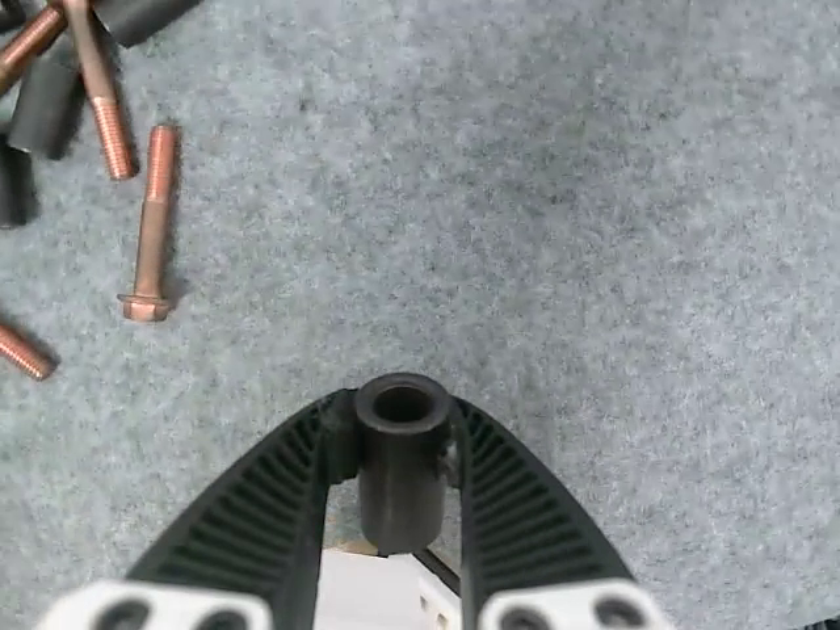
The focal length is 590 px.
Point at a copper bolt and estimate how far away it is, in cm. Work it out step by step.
Position in the image: (147, 305)
Endpoints: (143, 321), (152, 132)
Size in pixels = √((152 − 143)² + (321 − 132)²) = 189 px
Real size ≈ 7.3 cm
Depth = focal length × real size / size in pixels = 590 × 7.3 / 189 = 22.8 cm
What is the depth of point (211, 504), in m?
0.093
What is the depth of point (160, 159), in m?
0.230
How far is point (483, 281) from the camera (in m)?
0.249
